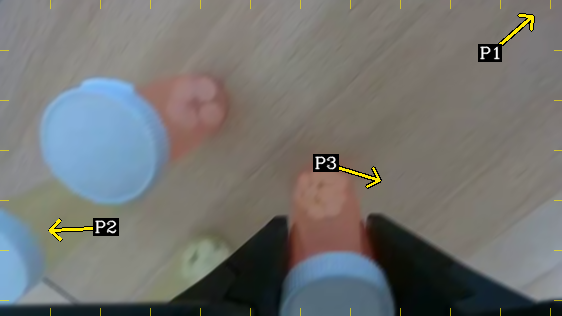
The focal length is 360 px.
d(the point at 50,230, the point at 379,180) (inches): 4.1
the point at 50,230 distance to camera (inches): 3.7
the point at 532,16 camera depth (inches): 4.3
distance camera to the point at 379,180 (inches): 5.2
